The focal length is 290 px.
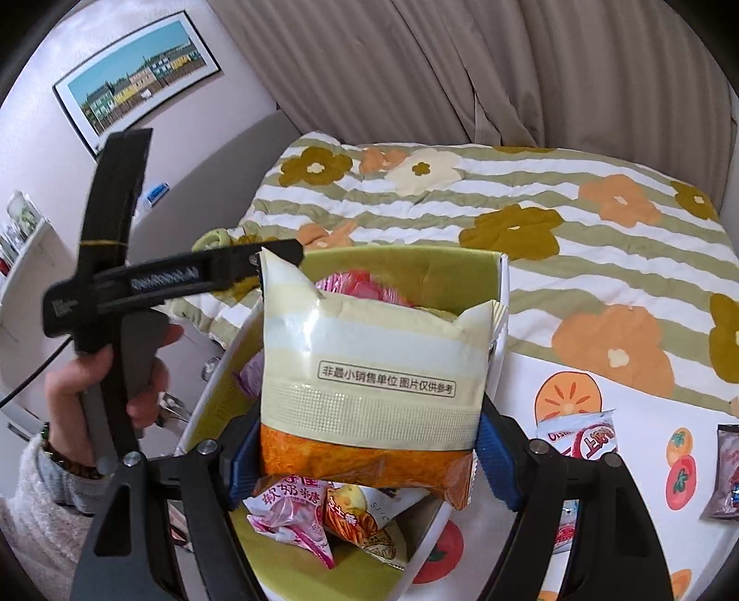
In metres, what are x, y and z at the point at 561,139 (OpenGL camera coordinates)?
(0.804, 0.726, -0.805)

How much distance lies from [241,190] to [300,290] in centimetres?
131.5

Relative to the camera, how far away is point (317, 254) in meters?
0.321

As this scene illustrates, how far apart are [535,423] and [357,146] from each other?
145.1cm

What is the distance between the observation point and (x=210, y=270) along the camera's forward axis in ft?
0.361

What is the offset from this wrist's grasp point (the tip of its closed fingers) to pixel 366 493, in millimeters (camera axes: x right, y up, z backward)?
(-3, -94, -49)

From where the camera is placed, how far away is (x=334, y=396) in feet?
0.262

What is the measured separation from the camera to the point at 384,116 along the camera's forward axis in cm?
118.9

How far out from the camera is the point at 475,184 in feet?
2.699

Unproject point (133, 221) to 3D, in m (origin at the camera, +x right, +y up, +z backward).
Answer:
(-0.951, 0.376, -0.803)

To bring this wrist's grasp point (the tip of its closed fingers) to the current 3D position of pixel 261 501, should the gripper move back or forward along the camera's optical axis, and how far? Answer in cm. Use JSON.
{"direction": "forward", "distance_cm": 5.3}

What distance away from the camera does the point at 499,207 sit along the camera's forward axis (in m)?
0.724

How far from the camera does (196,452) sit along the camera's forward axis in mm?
66

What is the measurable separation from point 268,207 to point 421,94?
2.830 ft

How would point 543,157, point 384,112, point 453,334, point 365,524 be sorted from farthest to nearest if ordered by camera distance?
point 384,112, point 543,157, point 365,524, point 453,334

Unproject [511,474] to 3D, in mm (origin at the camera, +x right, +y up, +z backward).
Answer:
(40, -45, -63)

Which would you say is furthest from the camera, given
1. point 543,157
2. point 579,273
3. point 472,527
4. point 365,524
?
point 543,157

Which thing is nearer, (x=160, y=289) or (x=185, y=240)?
(x=160, y=289)

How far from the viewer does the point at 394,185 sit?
945mm

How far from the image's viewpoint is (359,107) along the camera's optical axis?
1.172 meters

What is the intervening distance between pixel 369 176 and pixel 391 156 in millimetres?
187

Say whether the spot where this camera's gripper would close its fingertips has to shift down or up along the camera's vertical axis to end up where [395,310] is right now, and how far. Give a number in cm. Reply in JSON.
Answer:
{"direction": "up", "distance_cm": 3.8}

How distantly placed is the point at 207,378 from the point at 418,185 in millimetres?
1227

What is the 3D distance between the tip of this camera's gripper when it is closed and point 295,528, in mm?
169

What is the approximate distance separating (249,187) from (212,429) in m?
1.220

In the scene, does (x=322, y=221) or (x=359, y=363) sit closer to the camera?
(x=359, y=363)

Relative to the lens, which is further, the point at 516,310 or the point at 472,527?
the point at 516,310
